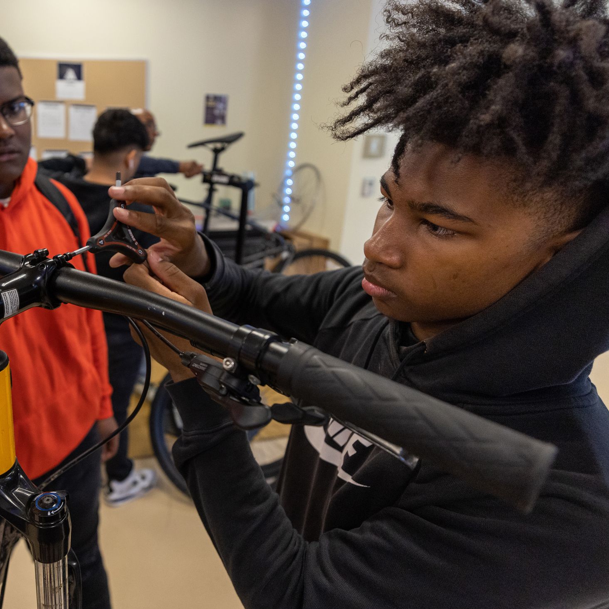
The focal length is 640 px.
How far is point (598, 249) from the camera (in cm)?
42.8
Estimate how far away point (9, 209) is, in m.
0.741
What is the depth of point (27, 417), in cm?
71.5
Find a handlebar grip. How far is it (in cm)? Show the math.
Pixel: (420, 425)
Endpoints: (280, 362), (542, 480)
Apparent size = √((542 − 280)² + (480 − 362)²) = 287 px
True size ≈ 14.2 cm
Distance = focal length × true size ÷ apparent size = 640 × 14.2 ÷ 287 = 31.7 cm
